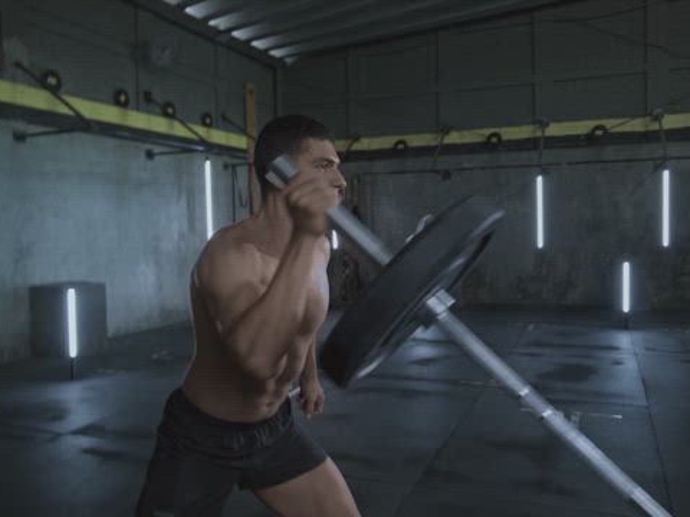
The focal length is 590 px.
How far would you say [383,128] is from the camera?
438 inches

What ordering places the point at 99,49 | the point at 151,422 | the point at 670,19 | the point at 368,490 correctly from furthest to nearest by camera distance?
the point at 670,19
the point at 99,49
the point at 151,422
the point at 368,490

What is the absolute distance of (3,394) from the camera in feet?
16.8

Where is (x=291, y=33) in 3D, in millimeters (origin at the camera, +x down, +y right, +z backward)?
(-3721, -889, -9764)

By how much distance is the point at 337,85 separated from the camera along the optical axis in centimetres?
1139

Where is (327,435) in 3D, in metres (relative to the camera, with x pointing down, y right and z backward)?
(1.18, -0.12, -3.93)

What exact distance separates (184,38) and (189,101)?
95 cm

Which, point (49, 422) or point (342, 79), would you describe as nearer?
point (49, 422)

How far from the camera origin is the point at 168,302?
8968 millimetres

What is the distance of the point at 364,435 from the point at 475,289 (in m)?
7.05

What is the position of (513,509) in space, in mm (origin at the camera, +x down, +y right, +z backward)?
(1202, 810, -2807)

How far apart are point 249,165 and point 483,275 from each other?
4527mm

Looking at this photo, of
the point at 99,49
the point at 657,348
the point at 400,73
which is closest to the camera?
the point at 657,348

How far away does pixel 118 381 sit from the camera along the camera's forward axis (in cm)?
545

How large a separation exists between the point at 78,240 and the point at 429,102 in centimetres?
648

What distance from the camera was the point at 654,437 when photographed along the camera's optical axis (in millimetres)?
3754

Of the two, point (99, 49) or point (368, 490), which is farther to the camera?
point (99, 49)

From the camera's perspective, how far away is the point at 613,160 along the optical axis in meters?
9.48

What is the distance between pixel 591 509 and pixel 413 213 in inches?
327

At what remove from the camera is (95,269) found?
7588mm

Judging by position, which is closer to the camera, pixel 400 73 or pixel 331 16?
pixel 331 16

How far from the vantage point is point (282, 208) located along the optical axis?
1.54m

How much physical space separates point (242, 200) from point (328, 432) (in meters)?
6.91
